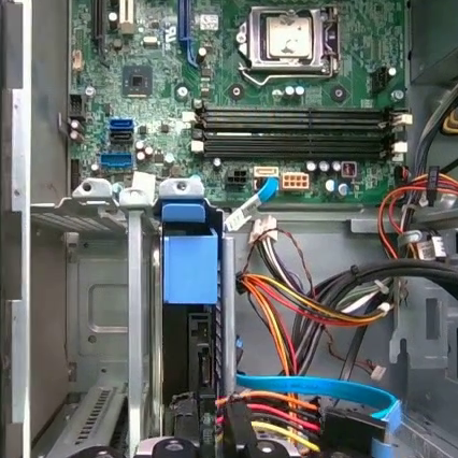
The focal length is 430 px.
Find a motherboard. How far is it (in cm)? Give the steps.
Pixel: (229, 88)
Opposite edges: (70, 97), (405, 97)
Apparent size = 405 - 70 = 335 px
Physical size ≈ 24.4 cm
Distance from the camera = focal length × physical size / apparent size = 430 × 24.4 / 335 = 31.3 cm
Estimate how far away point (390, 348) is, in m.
0.267
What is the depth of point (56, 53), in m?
0.282
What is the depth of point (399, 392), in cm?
31.8
